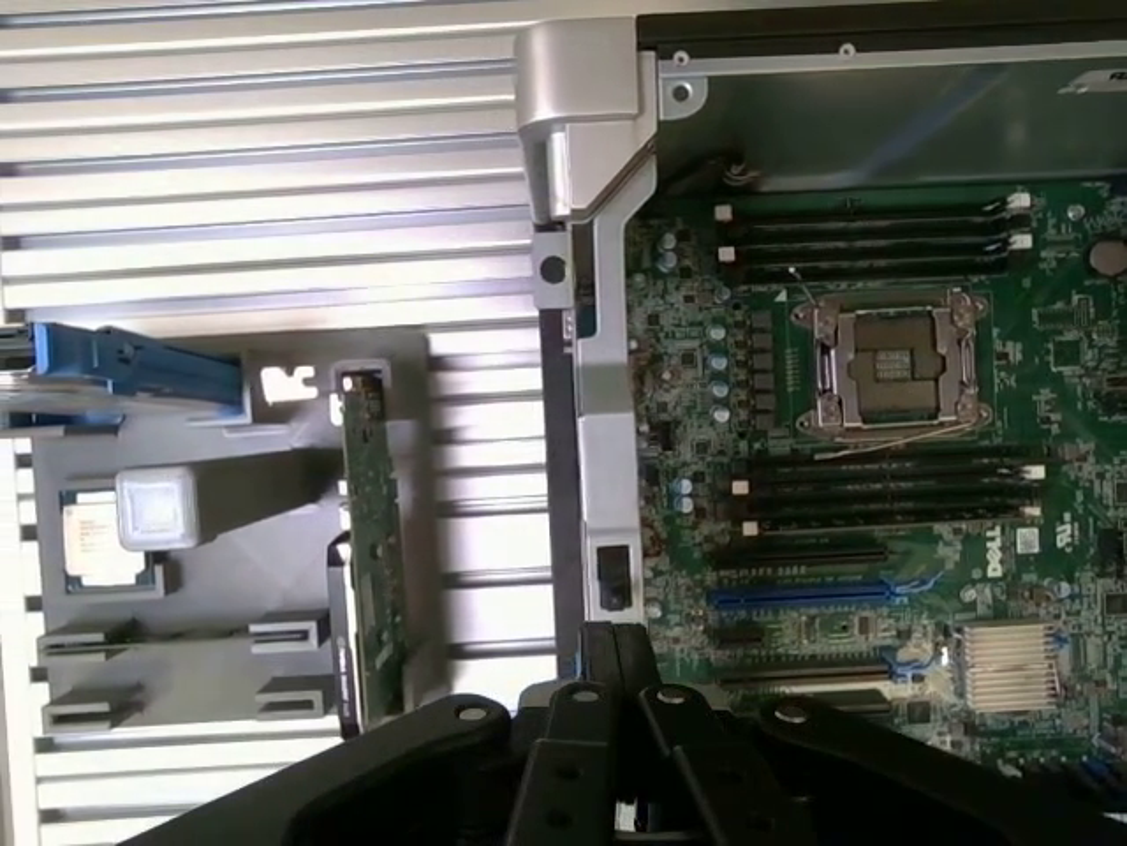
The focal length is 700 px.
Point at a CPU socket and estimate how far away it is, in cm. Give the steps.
Position in the image: (893, 353)
Edges: (814, 369), (974, 362)
Size in pixels = √((974 − 814)² + (369 − 362)²) = 160 px
Actual size ≈ 8.2 cm
Distance from the camera = focal length × actual size ÷ size in pixels = 700 × 8.2 ÷ 160 = 35.9 cm
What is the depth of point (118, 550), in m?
0.360
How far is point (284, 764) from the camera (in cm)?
38.5
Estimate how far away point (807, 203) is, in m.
0.353
